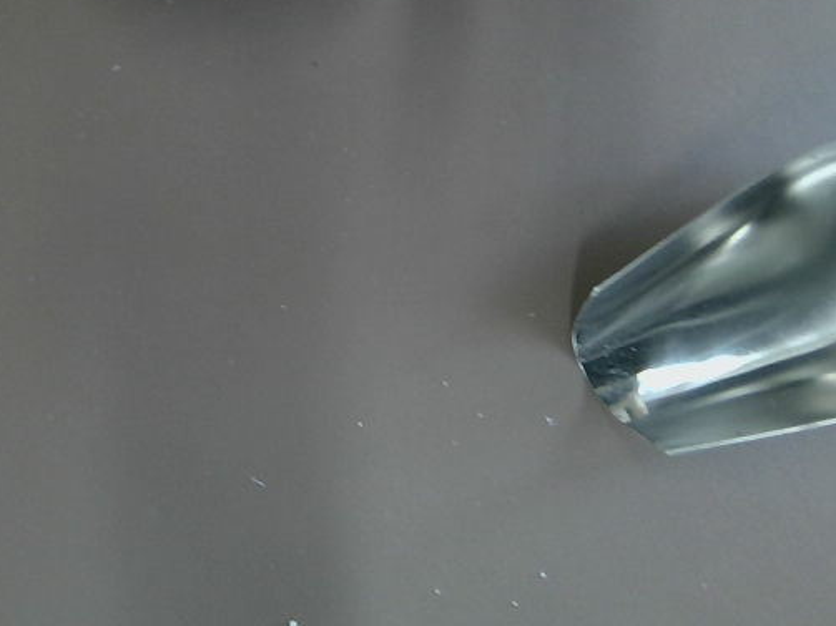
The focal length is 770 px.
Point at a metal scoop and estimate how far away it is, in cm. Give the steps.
Location: (765, 322)
Edge pixels: (736, 194), (783, 432)
Size in the image = sqrt((783 - 736)^2 + (432 - 194)^2) = 243 px
True size: about 9.4 cm
Depth = focal length * true size / size in the image = 770 * 9.4 / 243 = 29.8 cm
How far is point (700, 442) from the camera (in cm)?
29.6
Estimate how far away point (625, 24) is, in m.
0.300
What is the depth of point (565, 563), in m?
0.308
